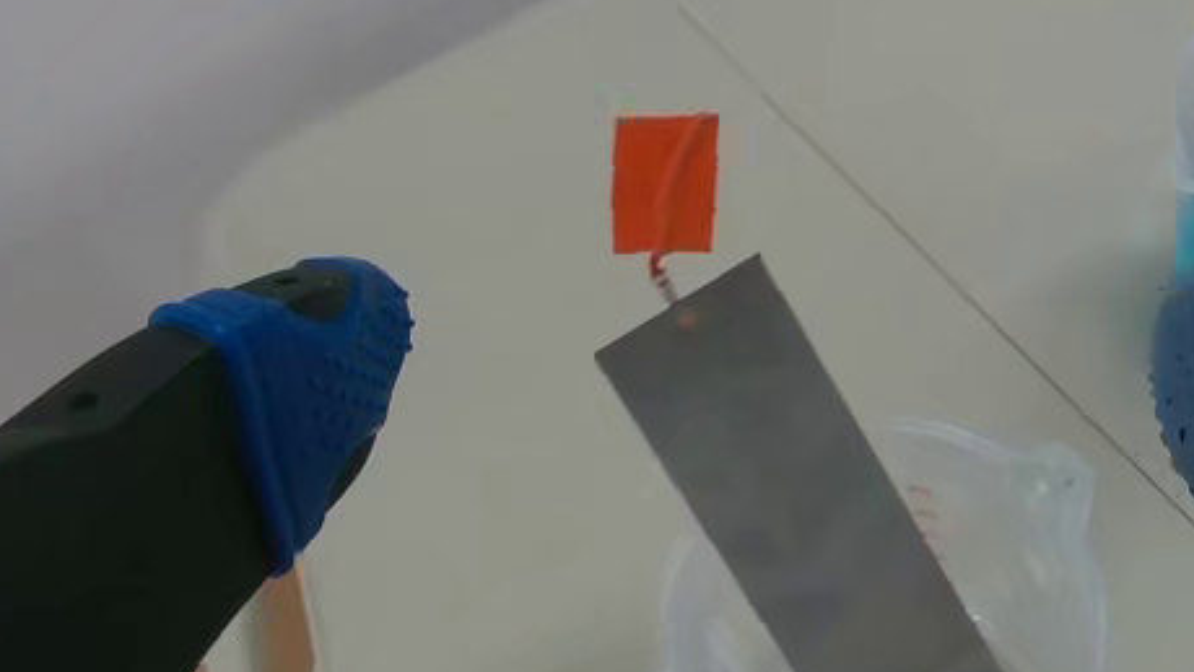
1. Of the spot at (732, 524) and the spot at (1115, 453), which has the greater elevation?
The spot at (732, 524)
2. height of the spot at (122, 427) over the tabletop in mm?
244 mm
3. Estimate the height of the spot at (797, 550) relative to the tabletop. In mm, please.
67 mm
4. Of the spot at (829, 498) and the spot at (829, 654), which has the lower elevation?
The spot at (829, 654)
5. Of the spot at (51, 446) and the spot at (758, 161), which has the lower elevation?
The spot at (758, 161)
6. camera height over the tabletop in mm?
293 mm
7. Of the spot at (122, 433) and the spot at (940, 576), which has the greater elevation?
The spot at (122, 433)
